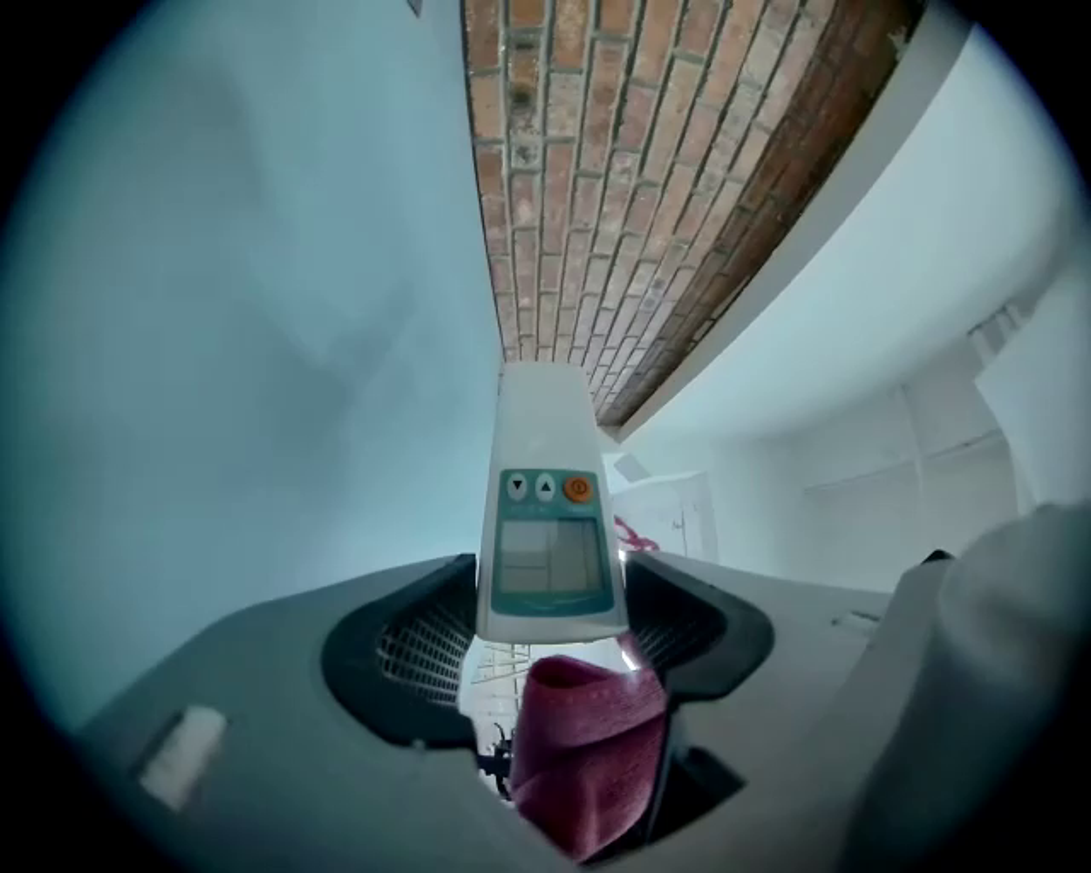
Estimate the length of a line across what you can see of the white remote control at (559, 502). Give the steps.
Physical size ≈ 4.6 cm
Endpoints: (486, 502), (607, 502)
Size in pixels = 607 - 486 = 121 px
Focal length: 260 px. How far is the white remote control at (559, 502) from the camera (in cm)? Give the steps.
Depth = focal length × physical size / size in pixels = 260 × 4.6 / 121 = 9.9 cm
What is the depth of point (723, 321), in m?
0.64
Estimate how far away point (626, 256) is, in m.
0.52
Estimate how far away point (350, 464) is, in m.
0.14
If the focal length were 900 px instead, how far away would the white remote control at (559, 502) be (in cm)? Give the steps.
Depth = focal length × physical size / size in pixels = 900 × 4.6 / 121 = 34.2 cm
